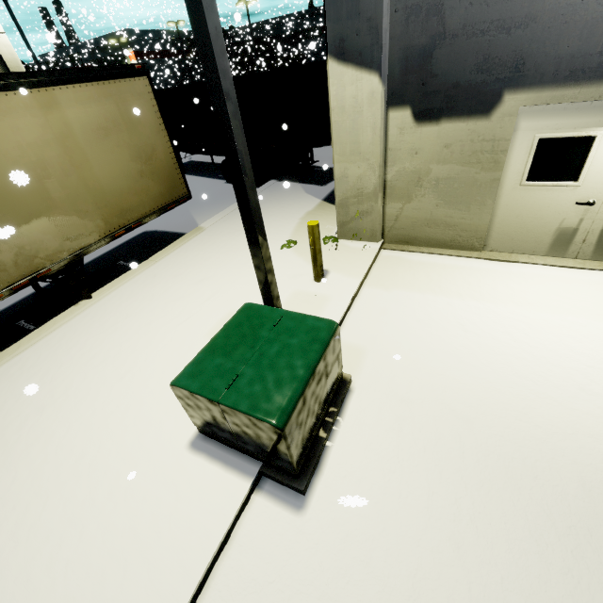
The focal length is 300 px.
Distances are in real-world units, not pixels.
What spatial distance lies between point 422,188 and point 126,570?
6.77 metres

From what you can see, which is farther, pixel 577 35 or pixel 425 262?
pixel 425 262

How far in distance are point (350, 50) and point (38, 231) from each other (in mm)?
6055

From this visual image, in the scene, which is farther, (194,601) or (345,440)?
(345,440)

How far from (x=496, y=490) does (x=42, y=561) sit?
168 inches

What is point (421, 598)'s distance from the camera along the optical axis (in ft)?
7.79

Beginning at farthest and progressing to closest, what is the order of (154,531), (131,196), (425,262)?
(131,196), (425,262), (154,531)

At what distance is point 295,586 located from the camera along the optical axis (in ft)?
8.26

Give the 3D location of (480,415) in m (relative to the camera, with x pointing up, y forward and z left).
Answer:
(-1.32, 3.46, -2.05)

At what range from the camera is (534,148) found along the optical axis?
4.82m

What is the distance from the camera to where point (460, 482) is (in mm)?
2961

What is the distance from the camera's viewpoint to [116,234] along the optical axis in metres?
6.37

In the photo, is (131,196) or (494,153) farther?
(131,196)

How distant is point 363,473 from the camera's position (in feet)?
10.3

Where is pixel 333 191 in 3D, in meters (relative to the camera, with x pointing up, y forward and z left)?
(3.56, 9.77, -1.02)

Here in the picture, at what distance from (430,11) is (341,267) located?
13.3 ft

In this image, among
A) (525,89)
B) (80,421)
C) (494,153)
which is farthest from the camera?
(494,153)

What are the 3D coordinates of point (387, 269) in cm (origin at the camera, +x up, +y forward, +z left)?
(64, 607, -174)

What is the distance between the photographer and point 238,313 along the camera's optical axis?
3.72 metres

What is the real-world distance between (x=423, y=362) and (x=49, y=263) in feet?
21.4

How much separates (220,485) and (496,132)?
20.8 feet

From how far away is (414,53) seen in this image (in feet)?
15.5

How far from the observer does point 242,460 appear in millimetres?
3262
